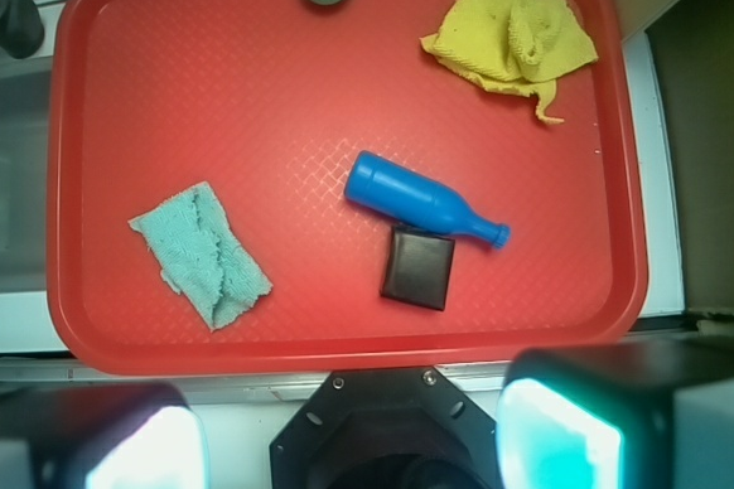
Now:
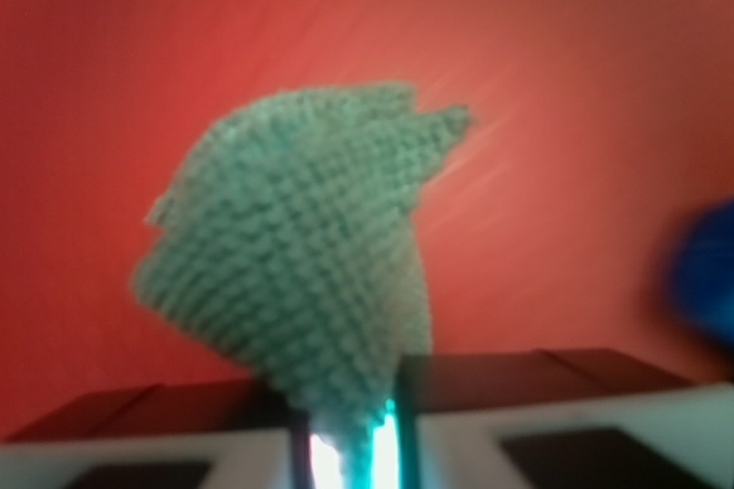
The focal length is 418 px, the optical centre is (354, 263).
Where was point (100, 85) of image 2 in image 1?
[161, 114]
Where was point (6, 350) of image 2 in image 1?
[114, 218]
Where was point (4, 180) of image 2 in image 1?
[118, 149]
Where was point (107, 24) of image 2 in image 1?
[164, 91]
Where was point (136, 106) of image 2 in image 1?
[175, 122]
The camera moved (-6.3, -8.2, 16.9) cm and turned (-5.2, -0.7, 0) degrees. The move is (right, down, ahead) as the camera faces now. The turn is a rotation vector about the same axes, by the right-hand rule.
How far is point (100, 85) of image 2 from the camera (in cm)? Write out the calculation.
Match in image 1: (161, 114)
Lens distortion: too large to triangulate
Estimated depth ≈ 10.7 cm
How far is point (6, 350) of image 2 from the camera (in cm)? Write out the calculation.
Match in image 1: (114, 218)
Lens distortion: too large to triangulate
Estimated depth ≈ 11.1 cm
